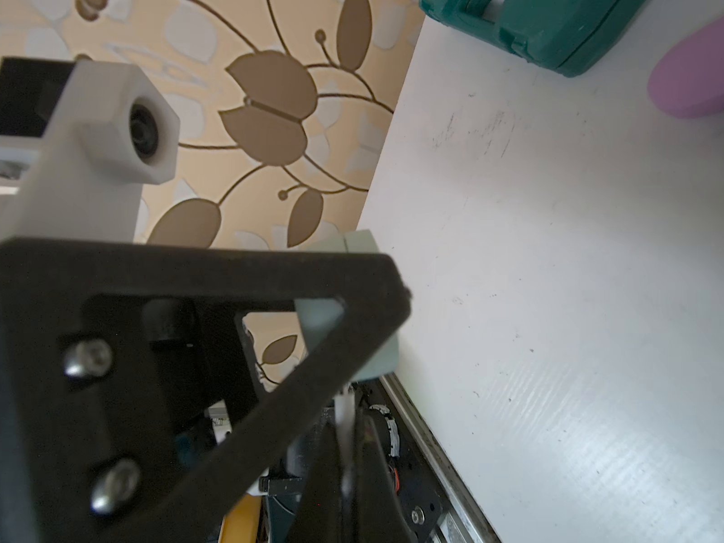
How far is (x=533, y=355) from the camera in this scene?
0.807 ft

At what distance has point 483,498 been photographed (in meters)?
0.27

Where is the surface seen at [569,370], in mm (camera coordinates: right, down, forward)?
(144, 64, 224)

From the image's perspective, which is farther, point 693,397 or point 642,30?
point 642,30

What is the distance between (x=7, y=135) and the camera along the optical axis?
8.7 centimetres

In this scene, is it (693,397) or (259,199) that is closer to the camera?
(693,397)

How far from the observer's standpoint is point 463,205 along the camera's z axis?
0.32m

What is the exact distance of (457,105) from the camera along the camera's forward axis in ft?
1.14

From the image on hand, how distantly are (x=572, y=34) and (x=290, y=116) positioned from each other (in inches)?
14.57

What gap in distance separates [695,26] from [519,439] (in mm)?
274

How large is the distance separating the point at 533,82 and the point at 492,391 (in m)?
0.25

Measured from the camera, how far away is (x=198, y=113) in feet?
1.38

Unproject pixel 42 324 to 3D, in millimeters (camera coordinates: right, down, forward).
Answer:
(-54, 8, 48)

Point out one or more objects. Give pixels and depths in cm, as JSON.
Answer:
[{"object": "thin white plug", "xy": [345, 403], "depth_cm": 8.6}]

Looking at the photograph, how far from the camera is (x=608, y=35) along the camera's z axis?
0.22 metres

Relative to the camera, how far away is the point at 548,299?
241mm

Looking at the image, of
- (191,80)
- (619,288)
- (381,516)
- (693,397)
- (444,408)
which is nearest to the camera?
(381,516)

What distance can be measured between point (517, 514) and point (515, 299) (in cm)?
15.2
